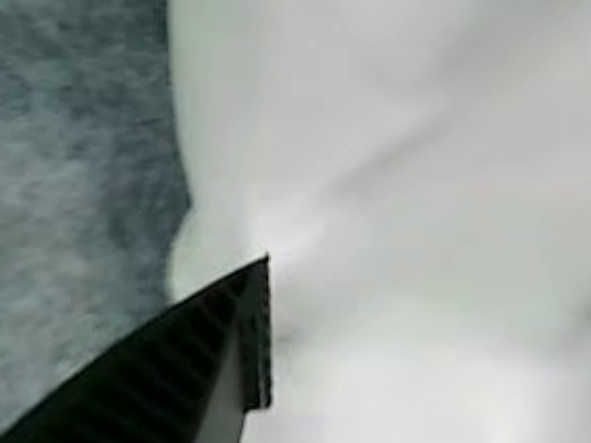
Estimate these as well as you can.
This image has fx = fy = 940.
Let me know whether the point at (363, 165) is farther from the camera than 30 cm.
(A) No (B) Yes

(A) No

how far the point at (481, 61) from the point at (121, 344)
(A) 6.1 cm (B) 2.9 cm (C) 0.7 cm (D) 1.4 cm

(A) 6.1 cm

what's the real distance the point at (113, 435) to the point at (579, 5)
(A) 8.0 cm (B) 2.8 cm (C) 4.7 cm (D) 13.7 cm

(A) 8.0 cm

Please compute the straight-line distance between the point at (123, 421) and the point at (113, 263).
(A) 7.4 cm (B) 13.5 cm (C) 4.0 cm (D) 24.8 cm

(A) 7.4 cm

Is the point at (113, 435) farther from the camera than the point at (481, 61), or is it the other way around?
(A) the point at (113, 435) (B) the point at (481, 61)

(B) the point at (481, 61)

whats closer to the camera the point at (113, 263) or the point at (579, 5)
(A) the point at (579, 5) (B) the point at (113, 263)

(A) the point at (579, 5)

